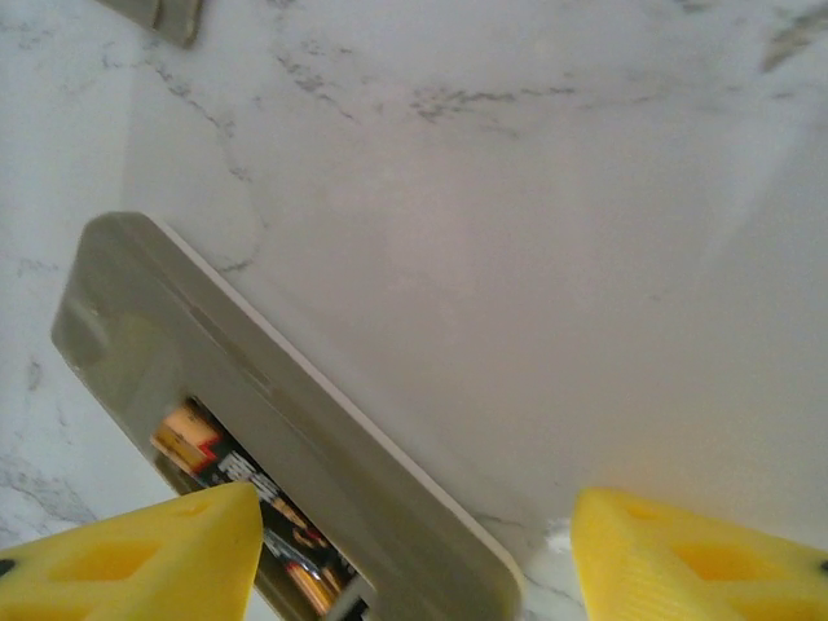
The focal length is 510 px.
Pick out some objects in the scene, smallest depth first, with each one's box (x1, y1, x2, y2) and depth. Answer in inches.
black and orange battery: [151, 400, 356, 615]; 4.1 in
gray plastic device: [52, 213, 521, 621]; 4.4 in

